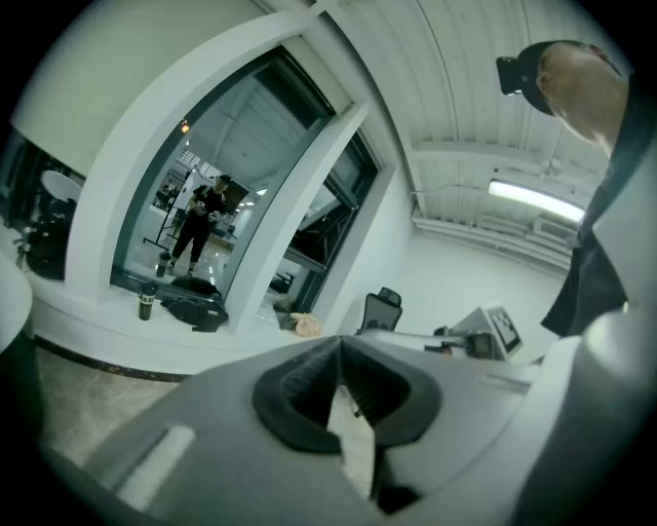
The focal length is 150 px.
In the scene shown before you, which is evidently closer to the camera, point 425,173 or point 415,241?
point 425,173

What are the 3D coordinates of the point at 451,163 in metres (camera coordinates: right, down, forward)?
(1.389, -1.157, 1.385)

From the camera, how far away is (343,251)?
1.600 m

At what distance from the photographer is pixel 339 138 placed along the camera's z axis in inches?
35.78

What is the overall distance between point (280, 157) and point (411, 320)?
4.009 m

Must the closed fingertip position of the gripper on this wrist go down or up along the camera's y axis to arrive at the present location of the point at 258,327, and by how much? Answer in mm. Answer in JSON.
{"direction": "down", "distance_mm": 446}

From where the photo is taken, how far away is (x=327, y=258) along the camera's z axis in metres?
1.622

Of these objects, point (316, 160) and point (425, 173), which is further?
point (425, 173)

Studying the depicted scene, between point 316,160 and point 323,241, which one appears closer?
point 316,160

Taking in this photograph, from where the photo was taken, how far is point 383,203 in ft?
5.178

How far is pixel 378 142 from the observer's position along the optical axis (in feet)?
4.548

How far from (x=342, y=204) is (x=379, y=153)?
0.760m

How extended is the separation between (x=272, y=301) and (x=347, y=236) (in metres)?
0.992

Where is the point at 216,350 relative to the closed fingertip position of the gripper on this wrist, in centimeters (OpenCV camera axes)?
(-62.9, 42.0, 51.9)

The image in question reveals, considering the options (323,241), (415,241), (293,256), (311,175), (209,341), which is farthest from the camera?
(415,241)

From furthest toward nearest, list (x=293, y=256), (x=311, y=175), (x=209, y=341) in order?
(x=293, y=256) > (x=311, y=175) > (x=209, y=341)

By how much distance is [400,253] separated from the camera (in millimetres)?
2458

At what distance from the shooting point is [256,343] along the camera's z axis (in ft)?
2.985

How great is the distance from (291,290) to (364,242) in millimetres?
1018

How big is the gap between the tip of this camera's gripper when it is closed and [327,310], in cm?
142.4

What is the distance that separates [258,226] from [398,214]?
5.720 feet

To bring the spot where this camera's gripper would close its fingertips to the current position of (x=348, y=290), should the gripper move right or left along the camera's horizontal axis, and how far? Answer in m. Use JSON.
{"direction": "right", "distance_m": 0.142}

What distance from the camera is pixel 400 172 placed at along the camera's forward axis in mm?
1681

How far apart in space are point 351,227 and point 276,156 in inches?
105.31

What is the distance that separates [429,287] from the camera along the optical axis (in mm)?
2262

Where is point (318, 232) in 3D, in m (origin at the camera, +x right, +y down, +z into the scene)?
(-0.181, -0.342, 1.814)

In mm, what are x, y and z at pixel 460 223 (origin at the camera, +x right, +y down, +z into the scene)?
(2240, -672, 2246)
